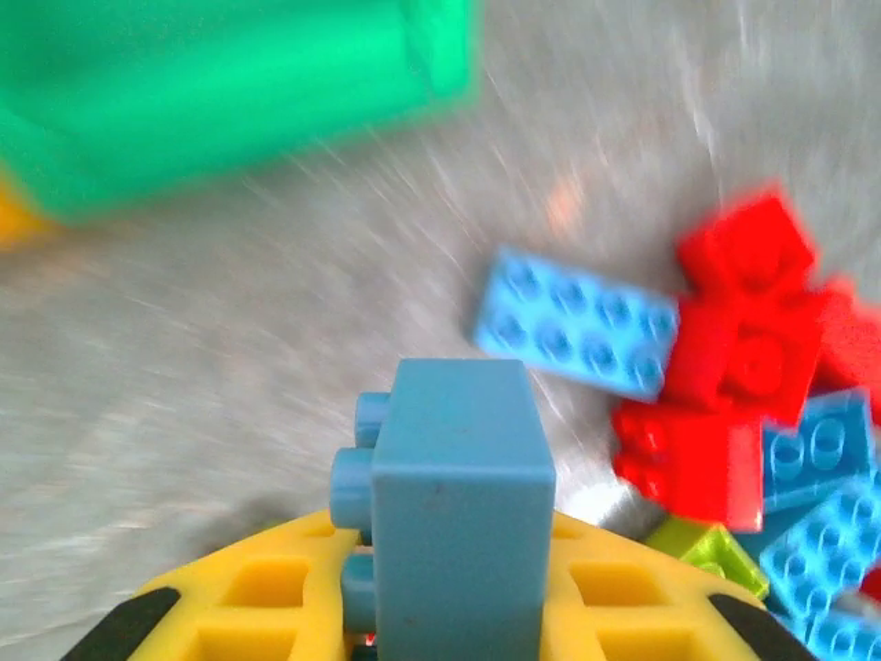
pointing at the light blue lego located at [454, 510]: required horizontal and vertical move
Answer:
Go 0.001 meters to the right and 0.029 meters up.
